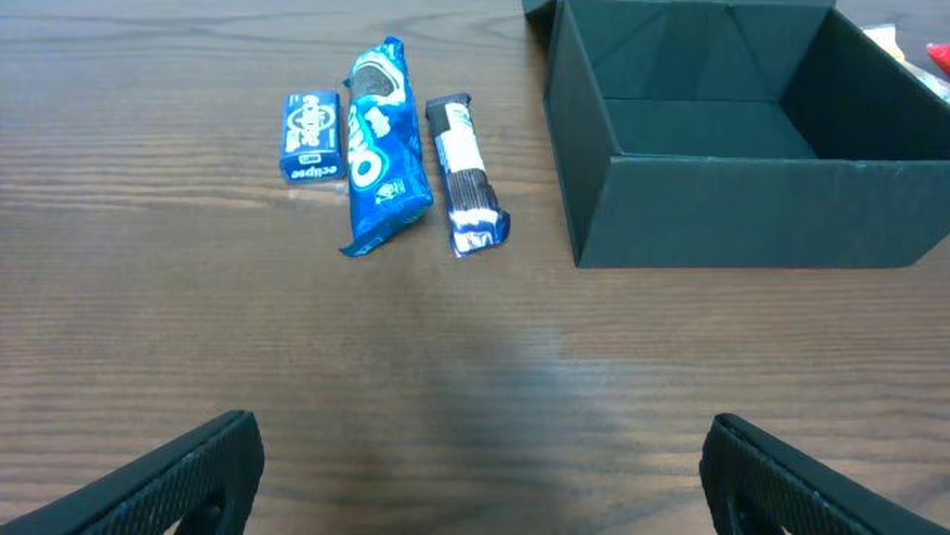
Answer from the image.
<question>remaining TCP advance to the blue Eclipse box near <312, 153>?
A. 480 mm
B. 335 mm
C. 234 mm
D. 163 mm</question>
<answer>C. 234 mm</answer>
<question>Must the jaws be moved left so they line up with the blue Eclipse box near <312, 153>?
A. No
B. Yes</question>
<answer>B. Yes</answer>
